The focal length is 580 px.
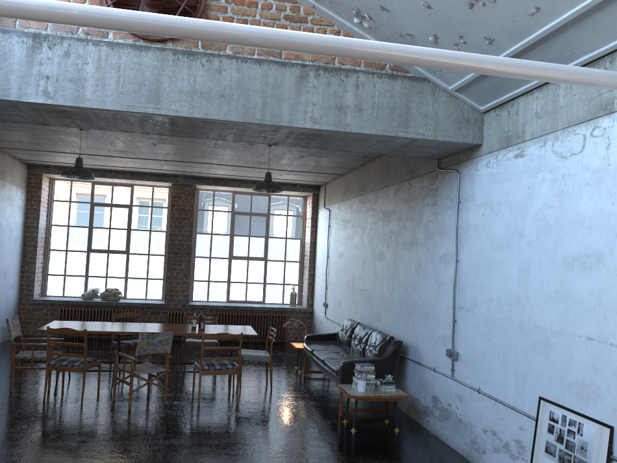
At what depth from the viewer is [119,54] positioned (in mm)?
5575

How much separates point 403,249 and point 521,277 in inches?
122

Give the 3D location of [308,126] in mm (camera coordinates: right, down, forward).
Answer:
(3, -1079, 5930)

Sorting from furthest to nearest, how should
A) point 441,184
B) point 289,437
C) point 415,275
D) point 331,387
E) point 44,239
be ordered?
point 44,239
point 331,387
point 415,275
point 441,184
point 289,437

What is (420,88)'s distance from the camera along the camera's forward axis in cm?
619

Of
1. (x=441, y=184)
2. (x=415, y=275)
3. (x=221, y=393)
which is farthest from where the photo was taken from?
(x=221, y=393)

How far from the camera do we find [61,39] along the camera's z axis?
547cm

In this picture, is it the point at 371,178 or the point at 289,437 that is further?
the point at 371,178

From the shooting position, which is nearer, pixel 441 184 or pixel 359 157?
pixel 441 184

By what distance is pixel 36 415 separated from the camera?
7043 millimetres

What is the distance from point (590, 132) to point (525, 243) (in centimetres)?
123

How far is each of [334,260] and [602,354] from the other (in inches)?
327

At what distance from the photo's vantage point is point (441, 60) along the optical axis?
2.79 m

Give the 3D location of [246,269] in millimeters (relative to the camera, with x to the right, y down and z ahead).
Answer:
(-1600, 988, 14858)

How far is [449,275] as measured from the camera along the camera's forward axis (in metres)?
6.96

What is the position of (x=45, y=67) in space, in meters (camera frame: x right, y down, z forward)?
(-2.50, -1.55, 5.43)

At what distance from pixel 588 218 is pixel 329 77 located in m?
2.87

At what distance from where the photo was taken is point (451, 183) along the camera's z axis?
23.1 ft

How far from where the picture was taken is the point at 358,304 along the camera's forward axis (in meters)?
10.6

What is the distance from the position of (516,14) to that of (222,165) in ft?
26.6

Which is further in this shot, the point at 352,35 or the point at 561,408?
the point at 352,35

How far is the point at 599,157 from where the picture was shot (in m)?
4.48

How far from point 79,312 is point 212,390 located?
5.72 m
